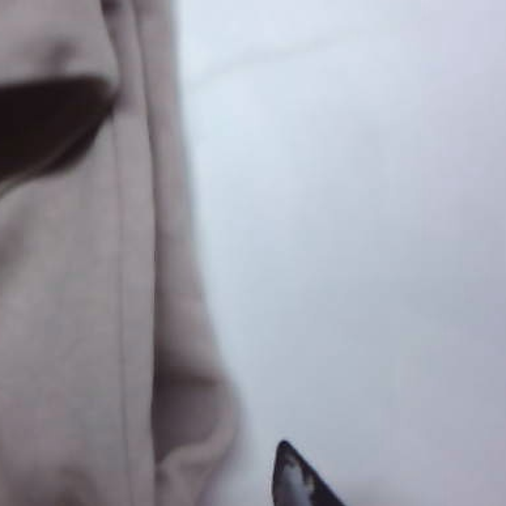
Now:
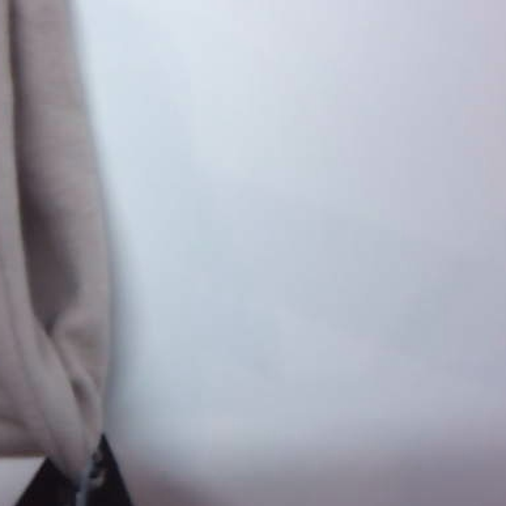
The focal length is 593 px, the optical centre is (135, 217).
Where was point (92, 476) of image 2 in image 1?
on the gripper
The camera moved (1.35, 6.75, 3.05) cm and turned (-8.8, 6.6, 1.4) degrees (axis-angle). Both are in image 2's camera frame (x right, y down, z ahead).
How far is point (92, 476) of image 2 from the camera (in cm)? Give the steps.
In image 1: it moves with the camera, so can't triangulate
Depth by eye: about 8.9 cm
